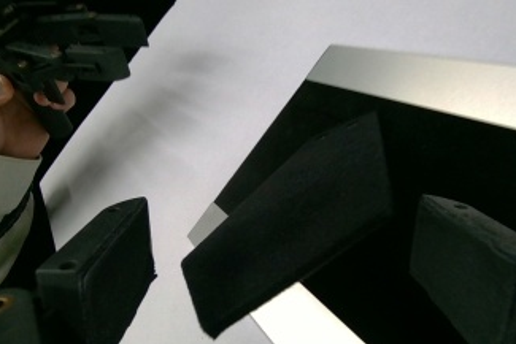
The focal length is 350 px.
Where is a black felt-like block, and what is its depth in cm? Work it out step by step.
Pixel: (289, 221)
Edge pixels: (189, 288), (385, 156)
Span in the image = sqrt((385 - 189)**2 + (288 - 156)**2) = 236 px
Real span ~ 7.0 cm
Distance = focal length * real span / span in the image = 350 * 7.0 / 236 = 10.4 cm
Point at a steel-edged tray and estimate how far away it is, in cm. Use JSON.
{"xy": [454, 87], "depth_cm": 16.0}
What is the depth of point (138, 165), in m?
0.32
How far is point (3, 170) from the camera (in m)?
0.31
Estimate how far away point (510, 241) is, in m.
0.07
